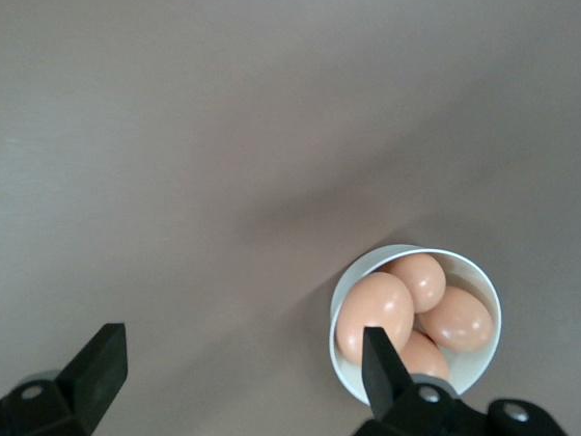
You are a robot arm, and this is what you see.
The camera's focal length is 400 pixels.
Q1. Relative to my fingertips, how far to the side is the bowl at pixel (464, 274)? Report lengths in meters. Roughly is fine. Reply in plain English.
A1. Lining my fingers up with the bowl at pixel (464, 274) takes a sideways move of 0.14 m right.

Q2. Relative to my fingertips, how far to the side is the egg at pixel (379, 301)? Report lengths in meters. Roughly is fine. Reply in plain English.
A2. Lining my fingers up with the egg at pixel (379, 301) takes a sideways move of 0.07 m right.

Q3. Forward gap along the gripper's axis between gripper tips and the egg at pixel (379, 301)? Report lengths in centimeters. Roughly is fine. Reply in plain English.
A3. The gripper's remaining advance to be level with the egg at pixel (379, 301) is 7 cm.

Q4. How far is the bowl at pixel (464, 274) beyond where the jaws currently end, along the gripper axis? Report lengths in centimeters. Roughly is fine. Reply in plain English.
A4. The forward offset of the bowl at pixel (464, 274) from the gripper's fingertips along the tool axis is 11 cm.

